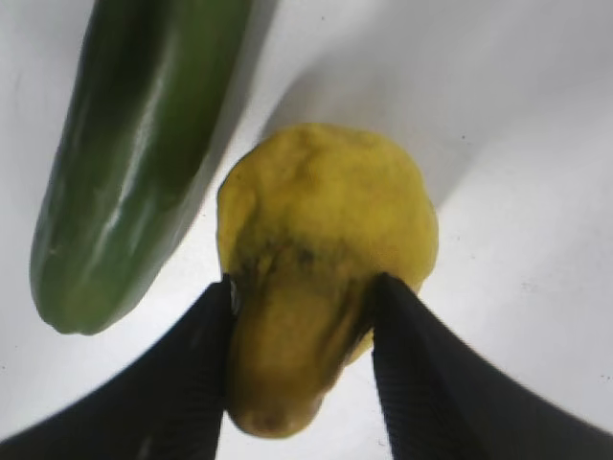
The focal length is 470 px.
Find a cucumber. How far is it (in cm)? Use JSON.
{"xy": [158, 57], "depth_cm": 11.7}
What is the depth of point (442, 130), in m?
0.156
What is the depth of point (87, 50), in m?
0.127
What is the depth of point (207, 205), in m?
0.175
